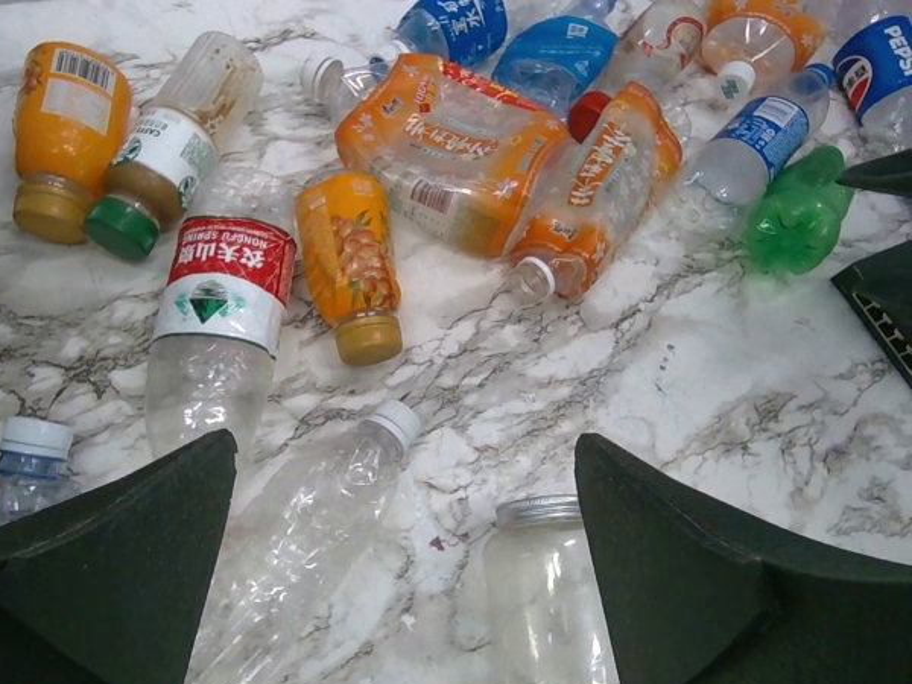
Query: From the camera's view, does putting your hand on the right side of the white cap @ (35, 437) and pushing move the white cap @ (35, 437) toward the red cap @ (585, 113)?
Result: no
Query: Looking at this photo directly, which side of the picture is the white cap @ (35, 437) on, right or left?
Result: left
Query: With focus locked on the white cap @ (35, 437), does the red cap @ (585, 113) sit in front of the focus or behind the focus?
Result: behind the focus
